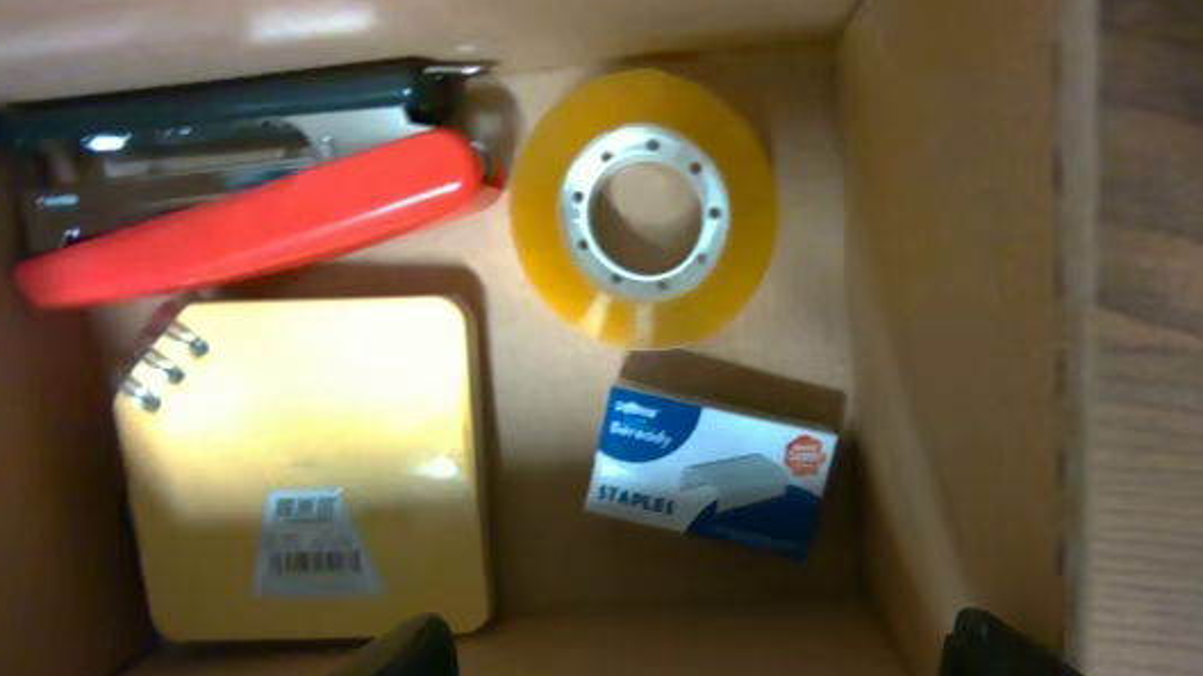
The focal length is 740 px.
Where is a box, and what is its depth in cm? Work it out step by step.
Location: (710, 472)
Opposite edges: (600, 446), (822, 496)
Apparent size = √((822 - 600)² + (496 - 446)²) = 228 px
Real size ≈ 5.2 cm
Distance = focal length · real size / apparent size = 740 · 5.2 / 228 = 16.9 cm
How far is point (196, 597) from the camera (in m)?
0.17
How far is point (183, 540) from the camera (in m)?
0.17
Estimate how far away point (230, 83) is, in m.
0.15
